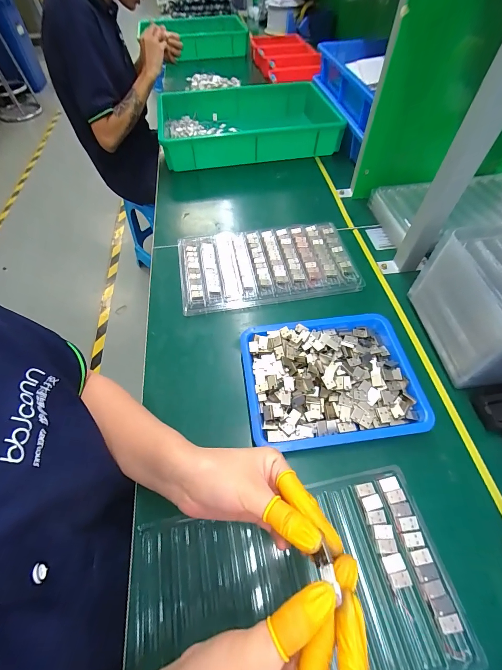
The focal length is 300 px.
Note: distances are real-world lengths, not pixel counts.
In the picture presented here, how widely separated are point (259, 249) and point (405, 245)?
0.809 ft

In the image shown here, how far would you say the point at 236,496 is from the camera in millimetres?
219

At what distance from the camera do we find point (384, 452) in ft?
1.189

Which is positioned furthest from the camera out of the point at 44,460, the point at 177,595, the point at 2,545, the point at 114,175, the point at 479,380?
the point at 114,175

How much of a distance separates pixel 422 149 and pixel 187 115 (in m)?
0.620

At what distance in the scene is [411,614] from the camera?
0.888 feet

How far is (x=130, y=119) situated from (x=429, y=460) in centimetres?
115.6

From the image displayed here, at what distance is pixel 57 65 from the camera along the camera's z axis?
2.793ft

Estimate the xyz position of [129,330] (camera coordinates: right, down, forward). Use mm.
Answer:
(-597, -23, 1459)

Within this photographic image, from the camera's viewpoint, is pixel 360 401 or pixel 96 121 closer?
pixel 360 401

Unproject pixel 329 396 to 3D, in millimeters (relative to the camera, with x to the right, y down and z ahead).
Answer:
(99, 78, 376)

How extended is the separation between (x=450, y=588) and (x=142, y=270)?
67.02 inches

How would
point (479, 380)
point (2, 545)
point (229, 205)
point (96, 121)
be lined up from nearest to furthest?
point (2, 545)
point (479, 380)
point (229, 205)
point (96, 121)

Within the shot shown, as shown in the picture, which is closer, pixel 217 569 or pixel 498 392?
pixel 217 569

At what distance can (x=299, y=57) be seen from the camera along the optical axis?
975 millimetres

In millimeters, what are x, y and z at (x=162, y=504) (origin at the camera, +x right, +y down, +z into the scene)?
(-96, 185, 324)

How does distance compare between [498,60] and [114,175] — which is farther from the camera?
[114,175]

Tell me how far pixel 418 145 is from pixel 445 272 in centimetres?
41.3

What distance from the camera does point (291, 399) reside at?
36.7 cm

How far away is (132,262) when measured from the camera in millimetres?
1683

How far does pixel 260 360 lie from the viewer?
393 millimetres

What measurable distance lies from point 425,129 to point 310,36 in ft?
3.523

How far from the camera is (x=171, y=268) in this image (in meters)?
0.561
